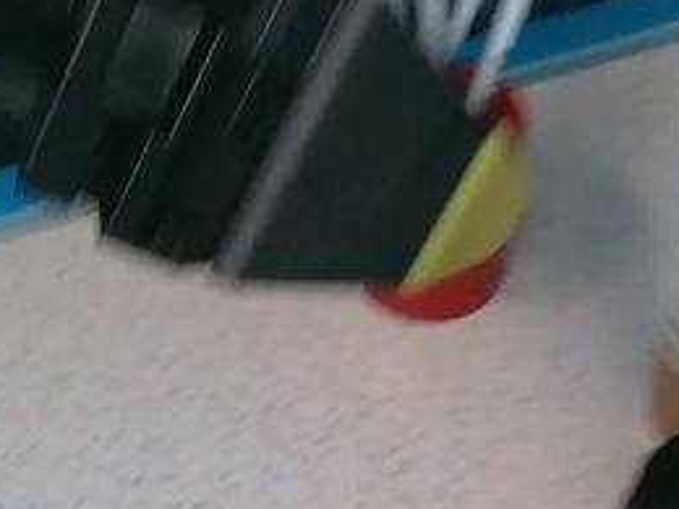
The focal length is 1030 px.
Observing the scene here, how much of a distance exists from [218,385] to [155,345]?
0.155 feet

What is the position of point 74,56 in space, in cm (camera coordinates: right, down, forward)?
(-4.5, -3.3, 17.8)

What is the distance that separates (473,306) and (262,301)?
124mm

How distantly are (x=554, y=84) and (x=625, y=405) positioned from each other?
0.898ft

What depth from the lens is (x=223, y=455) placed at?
535 mm

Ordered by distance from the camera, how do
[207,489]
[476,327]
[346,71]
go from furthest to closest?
[476,327] → [207,489] → [346,71]

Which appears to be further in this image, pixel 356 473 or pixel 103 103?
pixel 356 473

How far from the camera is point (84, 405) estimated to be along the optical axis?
56.1 cm

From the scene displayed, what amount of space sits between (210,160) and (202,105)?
0.40 inches

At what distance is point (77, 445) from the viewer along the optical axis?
1.782ft

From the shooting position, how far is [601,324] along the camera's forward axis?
58.6 cm

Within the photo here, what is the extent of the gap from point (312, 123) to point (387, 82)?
0.049ft

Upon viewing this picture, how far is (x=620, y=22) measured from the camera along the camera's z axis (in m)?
0.815

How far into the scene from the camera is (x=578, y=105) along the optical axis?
0.719 meters

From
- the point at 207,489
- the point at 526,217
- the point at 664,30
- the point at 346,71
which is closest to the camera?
the point at 346,71

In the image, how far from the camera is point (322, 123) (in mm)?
181

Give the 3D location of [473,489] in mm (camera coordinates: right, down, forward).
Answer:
(69, 121, 516)

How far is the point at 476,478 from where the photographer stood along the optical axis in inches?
20.49

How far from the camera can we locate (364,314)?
1.964 feet

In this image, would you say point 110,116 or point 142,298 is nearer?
point 110,116

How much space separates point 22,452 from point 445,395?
9.09 inches

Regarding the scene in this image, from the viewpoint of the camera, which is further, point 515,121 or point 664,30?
point 664,30

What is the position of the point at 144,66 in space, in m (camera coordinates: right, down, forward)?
(-0.034, -0.032, 0.181)
